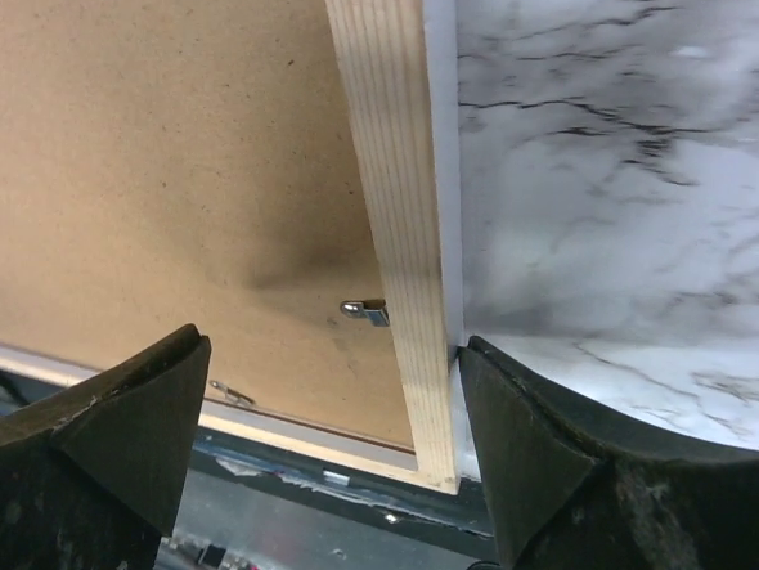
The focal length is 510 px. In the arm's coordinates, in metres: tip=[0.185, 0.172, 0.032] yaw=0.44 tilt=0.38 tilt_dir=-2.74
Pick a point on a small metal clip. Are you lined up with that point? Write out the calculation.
Small metal clip: pixel (356, 309)
Going straight down, the gripper lands at: (348, 313)
Offset right in the picture ≈ 0.004 m
Offset up in the picture ≈ 0.003 m
Picture right, in the arm's axes = (cos(yaw), sin(yaw)) = (cos(0.44), sin(0.44)) = (0.905, 0.426)
Picture up, in the arm's axes = (-sin(yaw), cos(yaw)) = (-0.426, 0.905)
Move = offset right * picture right + offset up * picture up = 0.004 * (0.905, 0.426) + 0.003 * (-0.426, 0.905) = (0.002, 0.004) m
New position = tip + move = (0.185, 0.172) + (0.002, 0.004) = (0.187, 0.176) m
Distance to move = sqrt(0.002^2 + 0.004^2) = 0.004 m
Lined up (within 0.02 m)? 0.004 < 0.02, so yes
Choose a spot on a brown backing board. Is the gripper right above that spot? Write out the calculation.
Brown backing board: pixel (146, 160)
Going straight down, the gripper lands at: (348, 313)
Offset right in the picture ≈ -0.058 m
Offset up in the picture ≈ 0.043 m
Picture right, in the arm's axes = (cos(yaw), sin(yaw)) = (cos(0.44), sin(0.44)) = (0.905, 0.426)
Picture up, in the arm's axes = (-sin(yaw), cos(yaw)) = (-0.426, 0.905)
Move = offset right * picture right + offset up * picture up = -0.058 * (0.905, 0.426) + 0.043 * (-0.426, 0.905) = (-0.071, 0.014) m
New position = tip + move = (0.185, 0.172) + (-0.071, 0.014) = (0.114, 0.186) m
Distance to move = sqrt((-0.071)^2 + 0.014^2) = 0.072 m
Lined up (within 0.02 m)? 0.072 >= 0.02, so no
